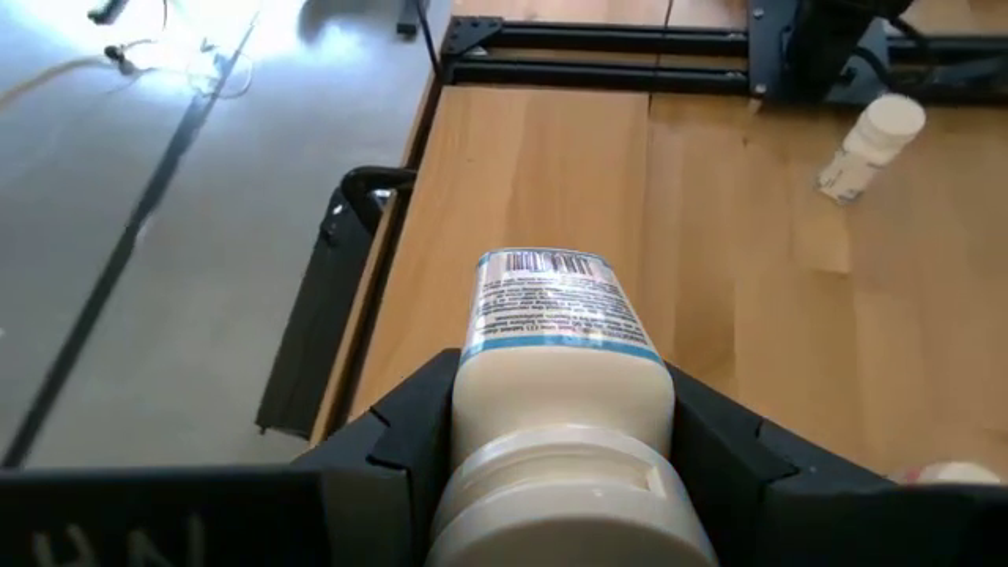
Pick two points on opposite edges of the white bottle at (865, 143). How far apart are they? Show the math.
Real size ≈ 3.6 cm
Endpoints: (852, 131), (885, 163)
Size in pixels = √((885 − 852)² + (163 − 131)²) = 46 px
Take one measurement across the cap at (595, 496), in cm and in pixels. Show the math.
Real size ≈ 3.2 cm
Endpoints: (444, 496), (687, 496)
Size in pixels = 687 − 444 = 243 px
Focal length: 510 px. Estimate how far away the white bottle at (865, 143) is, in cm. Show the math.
Depth = focal length × real size ÷ size in pixels = 510 × 3.6 ÷ 46 = 39.9 cm
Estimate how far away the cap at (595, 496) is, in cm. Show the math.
Depth = focal length × real size ÷ size in pixels = 510 × 3.2 ÷ 243 = 6.7 cm
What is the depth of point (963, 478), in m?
0.287
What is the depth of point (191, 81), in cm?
176.1
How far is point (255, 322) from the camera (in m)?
1.343
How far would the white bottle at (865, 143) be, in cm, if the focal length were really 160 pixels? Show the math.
Depth = focal length × real size ÷ size in pixels = 160 × 3.6 ÷ 46 = 12.5 cm
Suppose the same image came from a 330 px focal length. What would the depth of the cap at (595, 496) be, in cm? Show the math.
Depth = focal length × real size ÷ size in pixels = 330 × 3.2 ÷ 243 = 4.3 cm
